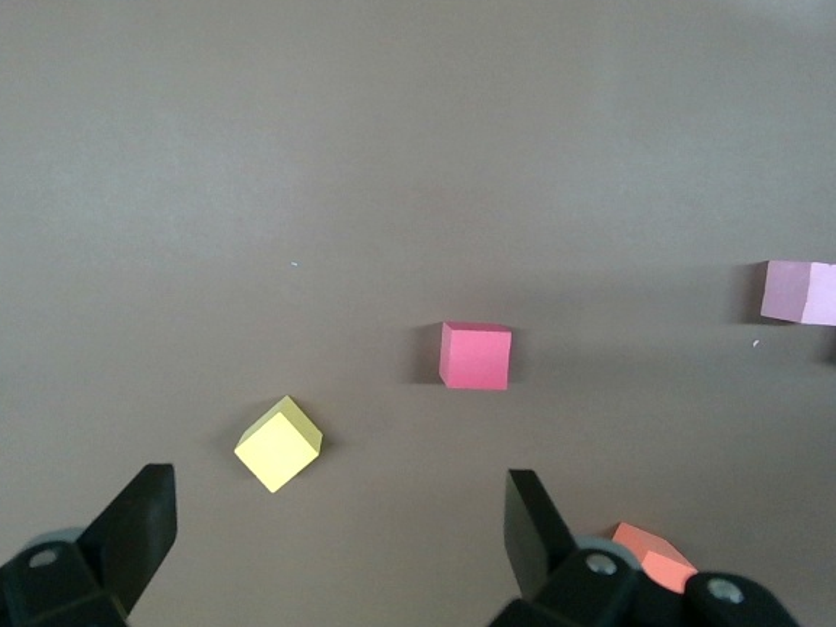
For a 4.3cm opening, is the yellow block narrow enough?
[A] No [B] Yes
Answer:
[A] No
From the camera, how far is the yellow block?
[A] 56.6cm [B] 38.3cm
Answer:
[A] 56.6cm
